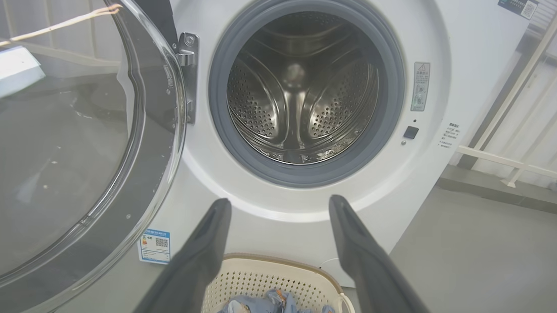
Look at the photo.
> distance from camera to the spot at pixel 541,202? Tell me briefly.
It's 1.233 m away.
> What's the depth of the spot at pixel 536,170 in this frame? Tell me briefly.
The spot at pixel 536,170 sits about 1.256 m away.
> Along the viewing direction, how far away is the spot at pixel 540,141? Tell me briefly.
1.194 m from the camera.
